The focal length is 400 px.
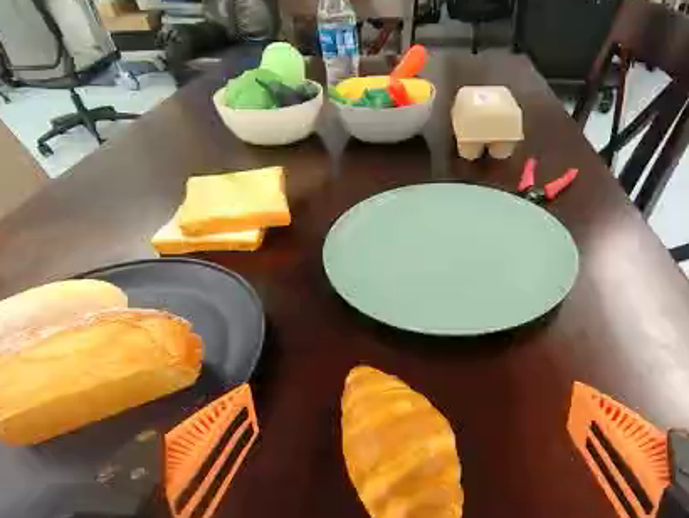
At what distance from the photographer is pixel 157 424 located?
0.978 feet

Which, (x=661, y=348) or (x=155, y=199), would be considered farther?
(x=155, y=199)

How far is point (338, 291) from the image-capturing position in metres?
0.372

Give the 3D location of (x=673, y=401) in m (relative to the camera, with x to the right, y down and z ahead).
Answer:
(0.243, 0.103, 0.250)

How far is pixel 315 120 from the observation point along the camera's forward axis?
2.267ft

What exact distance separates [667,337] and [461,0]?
11.635 feet

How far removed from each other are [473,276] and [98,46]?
4.747 m

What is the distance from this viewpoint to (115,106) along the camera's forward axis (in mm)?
3467

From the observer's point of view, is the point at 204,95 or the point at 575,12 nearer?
the point at 204,95

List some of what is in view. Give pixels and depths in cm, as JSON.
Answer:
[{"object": "plate", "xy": [451, 256], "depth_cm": 41.7}, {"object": "croissant", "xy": [404, 476], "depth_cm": 20.2}]

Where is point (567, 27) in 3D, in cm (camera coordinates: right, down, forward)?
(147.7, -153.4, 266.4)

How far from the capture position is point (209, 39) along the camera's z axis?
283.6cm

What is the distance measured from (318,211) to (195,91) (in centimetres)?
62.0

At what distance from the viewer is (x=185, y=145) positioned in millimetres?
741

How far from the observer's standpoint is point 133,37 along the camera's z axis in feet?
12.696

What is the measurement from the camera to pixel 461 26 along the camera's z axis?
350.3cm

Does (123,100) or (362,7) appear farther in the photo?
(123,100)

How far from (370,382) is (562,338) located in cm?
17.6
